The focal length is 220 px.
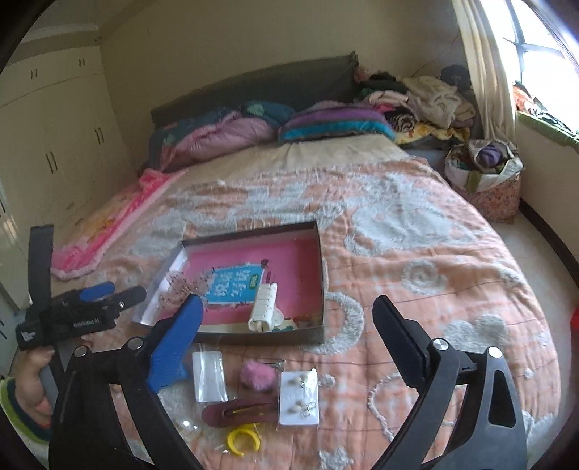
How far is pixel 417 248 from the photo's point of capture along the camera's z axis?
0.332 metres

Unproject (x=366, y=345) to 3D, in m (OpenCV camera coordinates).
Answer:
(0.093, 0.128, 0.229)

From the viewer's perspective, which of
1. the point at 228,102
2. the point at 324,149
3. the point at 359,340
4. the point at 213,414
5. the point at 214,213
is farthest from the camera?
the point at 228,102

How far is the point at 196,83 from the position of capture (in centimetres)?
178.1

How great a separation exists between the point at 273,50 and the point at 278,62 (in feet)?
0.508

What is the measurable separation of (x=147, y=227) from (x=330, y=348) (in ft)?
2.269

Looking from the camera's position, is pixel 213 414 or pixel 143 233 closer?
pixel 213 414

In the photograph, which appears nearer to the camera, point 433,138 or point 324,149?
point 324,149

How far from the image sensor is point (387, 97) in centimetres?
121.2

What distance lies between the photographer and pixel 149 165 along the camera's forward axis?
50.03 inches

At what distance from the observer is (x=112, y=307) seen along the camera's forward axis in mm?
142

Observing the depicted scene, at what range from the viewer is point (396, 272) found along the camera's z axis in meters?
0.300

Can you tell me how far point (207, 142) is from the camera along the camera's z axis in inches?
47.88

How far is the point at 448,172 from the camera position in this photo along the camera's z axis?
1123mm

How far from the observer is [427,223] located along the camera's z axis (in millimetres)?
375

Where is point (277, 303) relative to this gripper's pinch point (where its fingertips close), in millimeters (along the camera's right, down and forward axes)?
(-16, 59, 181)

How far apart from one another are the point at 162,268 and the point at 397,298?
411 mm

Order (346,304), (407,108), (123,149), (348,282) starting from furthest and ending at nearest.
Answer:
(123,149)
(407,108)
(348,282)
(346,304)

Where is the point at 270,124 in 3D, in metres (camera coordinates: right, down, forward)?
(-0.106, -0.676, 1.218)

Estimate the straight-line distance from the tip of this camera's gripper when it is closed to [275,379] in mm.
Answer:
144

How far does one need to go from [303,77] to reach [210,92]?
0.902m

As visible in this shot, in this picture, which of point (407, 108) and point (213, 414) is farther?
point (407, 108)

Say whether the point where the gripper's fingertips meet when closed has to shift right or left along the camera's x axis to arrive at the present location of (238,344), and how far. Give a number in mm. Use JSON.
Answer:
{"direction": "left", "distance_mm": 65}

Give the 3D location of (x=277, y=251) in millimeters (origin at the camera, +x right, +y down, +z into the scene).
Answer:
(-20, 27, 409)

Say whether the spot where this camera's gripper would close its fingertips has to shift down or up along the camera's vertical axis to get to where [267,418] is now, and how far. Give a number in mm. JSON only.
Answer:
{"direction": "down", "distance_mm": 150}

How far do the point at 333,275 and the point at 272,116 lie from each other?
3.888 feet

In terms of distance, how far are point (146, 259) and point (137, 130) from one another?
8.468 feet
